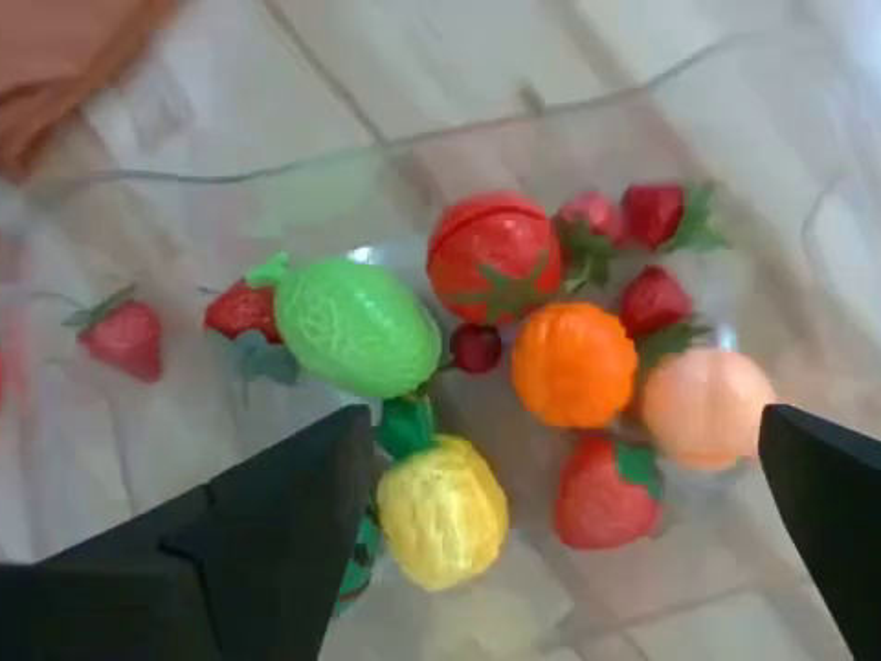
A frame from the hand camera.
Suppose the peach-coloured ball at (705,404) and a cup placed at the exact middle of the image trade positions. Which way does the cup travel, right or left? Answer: Right.
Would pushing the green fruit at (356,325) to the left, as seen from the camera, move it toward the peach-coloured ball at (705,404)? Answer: No.
